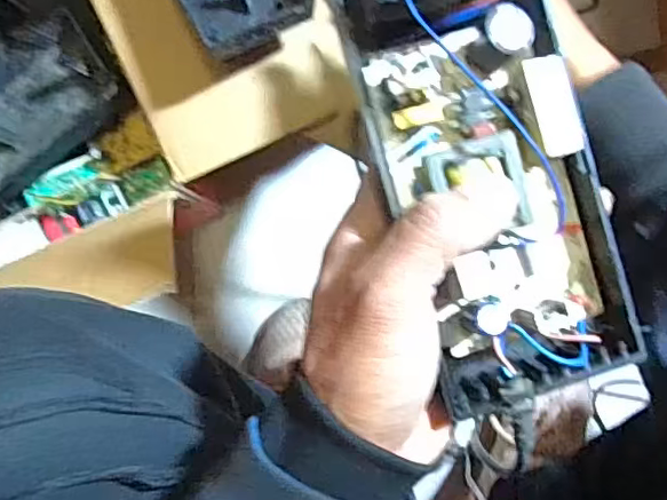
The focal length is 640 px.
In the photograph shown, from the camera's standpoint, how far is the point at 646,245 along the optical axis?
0.271 metres

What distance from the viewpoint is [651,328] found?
264mm

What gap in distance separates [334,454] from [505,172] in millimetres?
119

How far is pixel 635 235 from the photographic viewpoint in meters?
0.275

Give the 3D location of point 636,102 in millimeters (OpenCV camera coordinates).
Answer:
(146, -71, 293)

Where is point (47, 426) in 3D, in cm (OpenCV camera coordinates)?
(-10.9, 6.8, 26.1)

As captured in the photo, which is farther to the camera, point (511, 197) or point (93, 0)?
point (93, 0)

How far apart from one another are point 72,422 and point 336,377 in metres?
0.116

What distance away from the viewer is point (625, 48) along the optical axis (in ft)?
2.535

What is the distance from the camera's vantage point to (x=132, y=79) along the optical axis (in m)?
0.511

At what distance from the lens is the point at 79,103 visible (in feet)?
1.875

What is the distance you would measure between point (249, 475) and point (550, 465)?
46.8 centimetres

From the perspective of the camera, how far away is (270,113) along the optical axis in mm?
504

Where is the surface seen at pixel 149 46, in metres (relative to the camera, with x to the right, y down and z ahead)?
(-0.143, -0.161, 0.523)

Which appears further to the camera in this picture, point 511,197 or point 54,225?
point 54,225

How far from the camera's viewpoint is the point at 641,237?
0.273 meters

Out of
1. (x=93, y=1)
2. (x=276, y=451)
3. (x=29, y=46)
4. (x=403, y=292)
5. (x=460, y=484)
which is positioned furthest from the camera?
(x=460, y=484)

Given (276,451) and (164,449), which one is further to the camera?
(164,449)

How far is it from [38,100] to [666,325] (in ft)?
1.763

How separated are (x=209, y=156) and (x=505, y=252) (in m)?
0.312

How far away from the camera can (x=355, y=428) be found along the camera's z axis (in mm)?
220

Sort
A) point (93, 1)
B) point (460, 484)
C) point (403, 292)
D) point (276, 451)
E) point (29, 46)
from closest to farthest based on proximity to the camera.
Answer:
1. point (403, 292)
2. point (276, 451)
3. point (93, 1)
4. point (29, 46)
5. point (460, 484)

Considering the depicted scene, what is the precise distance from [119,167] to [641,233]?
0.473m
